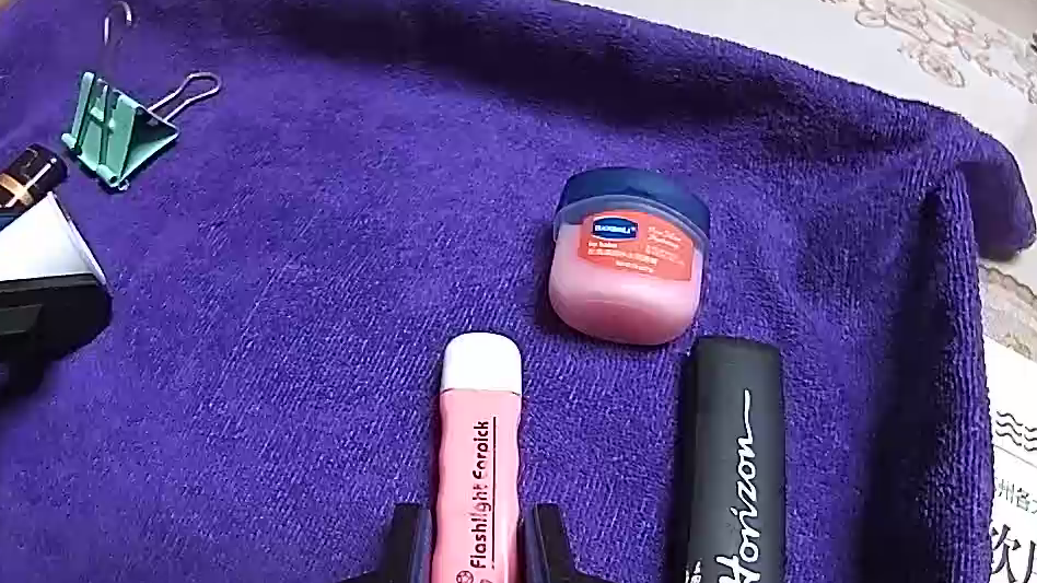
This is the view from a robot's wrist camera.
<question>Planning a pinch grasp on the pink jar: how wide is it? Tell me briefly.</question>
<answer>The span of the pink jar from edge to edge is 3.3cm.</answer>
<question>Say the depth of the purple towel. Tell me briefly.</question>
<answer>The z-distance from the camera to the purple towel is 13.2cm.</answer>
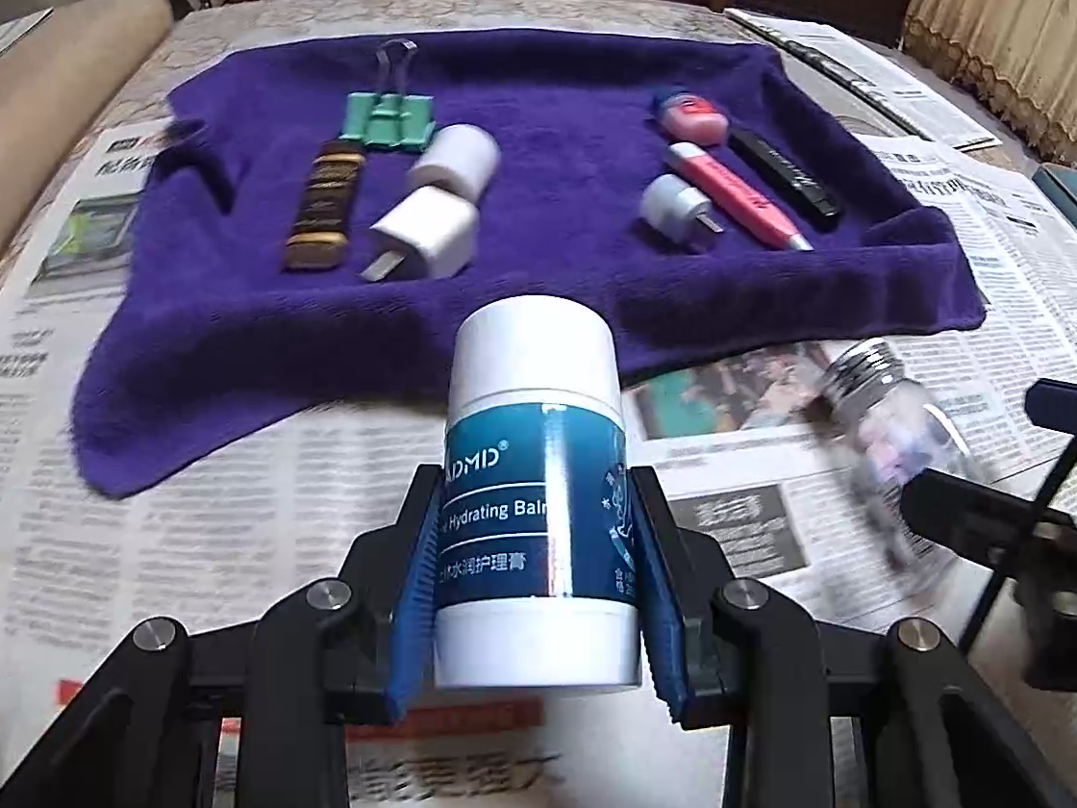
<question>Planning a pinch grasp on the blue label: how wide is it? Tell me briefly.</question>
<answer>The span of the blue label from edge to edge is 3.1cm.</answer>
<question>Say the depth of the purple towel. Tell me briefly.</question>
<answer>The z-distance from the camera to the purple towel is 15.3cm.</answer>
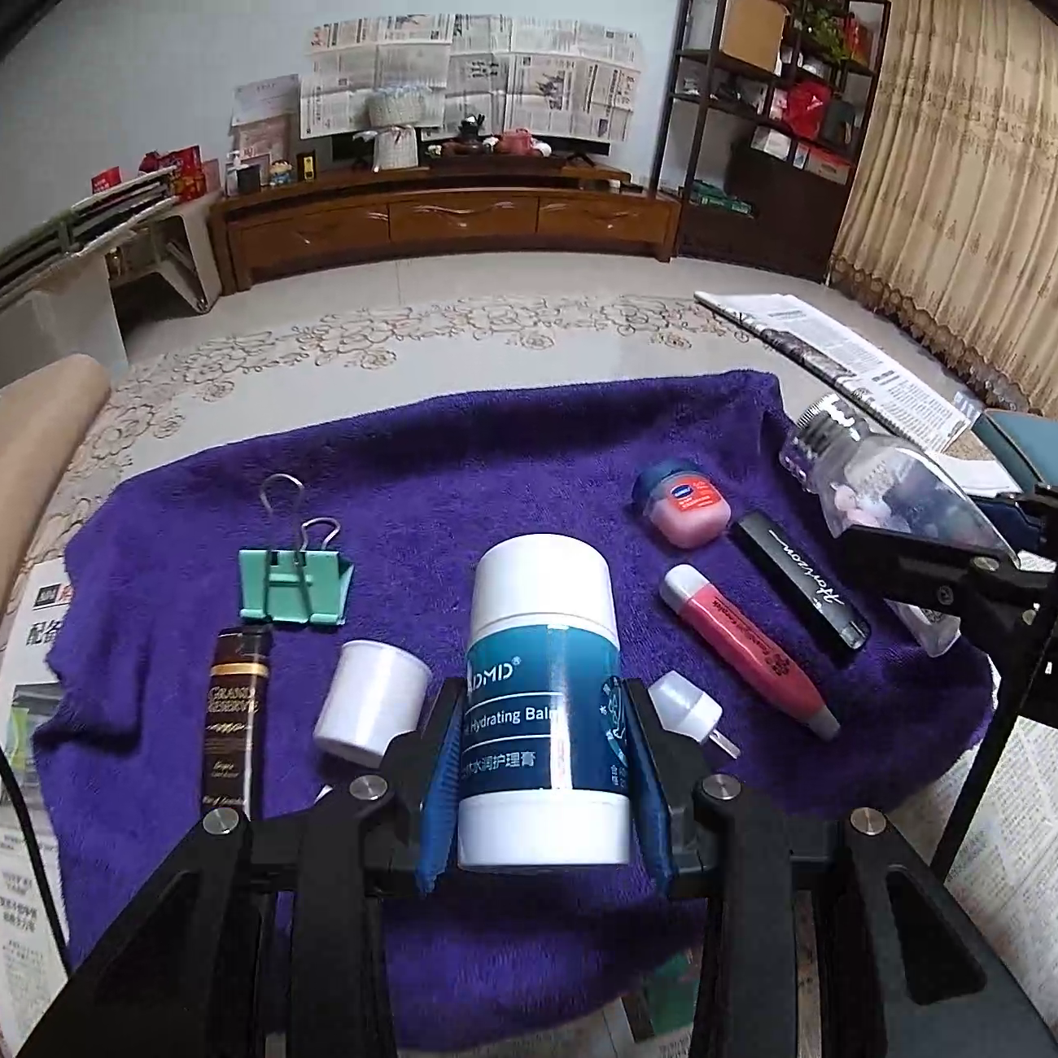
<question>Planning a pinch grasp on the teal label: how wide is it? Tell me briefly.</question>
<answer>The span of the teal label from edge to edge is 3.1cm.</answer>
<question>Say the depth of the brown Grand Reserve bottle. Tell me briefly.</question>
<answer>The z-distance from the camera to the brown Grand Reserve bottle is 14.7cm.</answer>
